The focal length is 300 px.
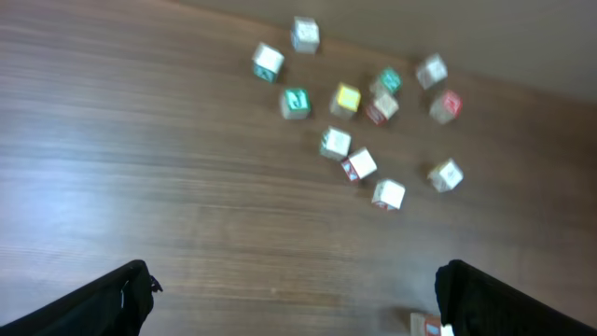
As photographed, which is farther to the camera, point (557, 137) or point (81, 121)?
point (557, 137)

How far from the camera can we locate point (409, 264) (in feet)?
1.39

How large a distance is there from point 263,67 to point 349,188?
20.6cm

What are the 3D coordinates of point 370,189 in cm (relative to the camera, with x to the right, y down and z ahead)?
(10.3, 3.0, 43.7)

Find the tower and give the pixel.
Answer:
(424,324)

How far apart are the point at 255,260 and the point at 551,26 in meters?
0.52

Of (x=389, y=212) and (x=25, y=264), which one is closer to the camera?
(x=25, y=264)

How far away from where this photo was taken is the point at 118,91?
1.276 ft

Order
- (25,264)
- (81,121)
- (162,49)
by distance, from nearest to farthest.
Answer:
(25,264) → (81,121) → (162,49)

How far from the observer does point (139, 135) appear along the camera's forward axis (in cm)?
38.2

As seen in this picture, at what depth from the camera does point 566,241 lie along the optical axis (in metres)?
0.50

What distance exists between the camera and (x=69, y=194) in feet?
1.14

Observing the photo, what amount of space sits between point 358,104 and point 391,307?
0.966 ft

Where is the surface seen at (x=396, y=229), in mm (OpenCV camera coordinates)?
(140, 86, 432)

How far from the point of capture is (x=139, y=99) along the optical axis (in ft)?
1.29

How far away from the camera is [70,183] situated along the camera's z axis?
35.1 centimetres

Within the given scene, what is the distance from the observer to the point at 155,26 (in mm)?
422

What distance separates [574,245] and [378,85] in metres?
0.42
